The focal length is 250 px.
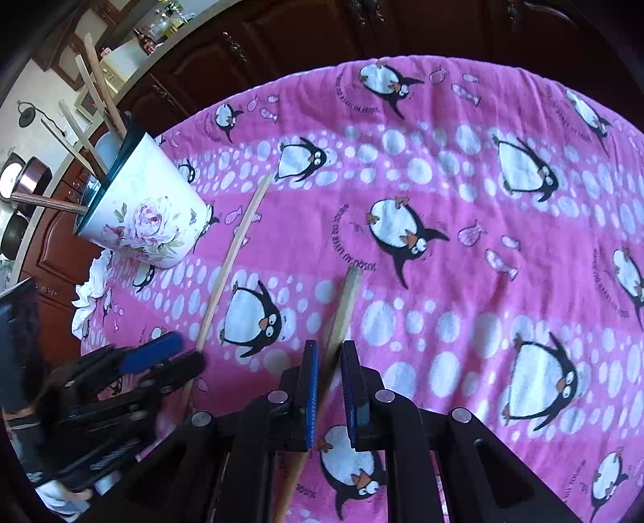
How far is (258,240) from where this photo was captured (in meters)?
0.19

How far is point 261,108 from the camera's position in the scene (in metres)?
0.21

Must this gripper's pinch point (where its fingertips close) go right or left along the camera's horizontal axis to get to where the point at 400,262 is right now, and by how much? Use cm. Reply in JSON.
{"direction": "right", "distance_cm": 4.3}

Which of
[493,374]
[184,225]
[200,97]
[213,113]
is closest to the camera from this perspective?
[493,374]

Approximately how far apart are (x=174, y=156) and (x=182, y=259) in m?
0.20

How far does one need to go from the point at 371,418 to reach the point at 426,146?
0.18m

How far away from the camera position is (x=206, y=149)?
262mm

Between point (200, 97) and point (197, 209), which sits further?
point (200, 97)

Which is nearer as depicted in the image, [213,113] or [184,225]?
[184,225]

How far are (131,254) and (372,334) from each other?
0.23 m

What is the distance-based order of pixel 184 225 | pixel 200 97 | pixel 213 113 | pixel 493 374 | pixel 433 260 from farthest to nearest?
pixel 200 97 → pixel 213 113 → pixel 184 225 → pixel 433 260 → pixel 493 374

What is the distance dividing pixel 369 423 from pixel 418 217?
0.12 m

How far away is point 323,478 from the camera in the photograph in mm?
109

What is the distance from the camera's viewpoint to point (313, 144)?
20.1 centimetres

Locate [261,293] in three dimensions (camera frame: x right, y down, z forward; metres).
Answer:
(-0.043, 0.005, 0.168)

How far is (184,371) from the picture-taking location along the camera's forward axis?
138mm

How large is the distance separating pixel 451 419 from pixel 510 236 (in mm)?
119

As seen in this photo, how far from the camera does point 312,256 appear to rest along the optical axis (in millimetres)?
165

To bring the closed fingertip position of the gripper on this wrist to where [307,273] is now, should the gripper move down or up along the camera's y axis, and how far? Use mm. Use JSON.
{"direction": "up", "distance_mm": 45}

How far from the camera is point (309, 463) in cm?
11.5

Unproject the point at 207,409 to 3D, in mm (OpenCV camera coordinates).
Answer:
(-85, 90, 151)

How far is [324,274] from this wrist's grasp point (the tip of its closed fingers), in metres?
0.05

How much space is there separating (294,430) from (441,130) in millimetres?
209

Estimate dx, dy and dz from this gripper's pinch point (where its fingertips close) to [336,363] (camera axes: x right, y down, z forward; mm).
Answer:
(5, 5, -1)

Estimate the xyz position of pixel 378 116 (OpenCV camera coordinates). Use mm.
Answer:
(45, -142, 169)

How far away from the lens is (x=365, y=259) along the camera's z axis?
15.0 centimetres

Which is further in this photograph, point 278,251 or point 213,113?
point 213,113
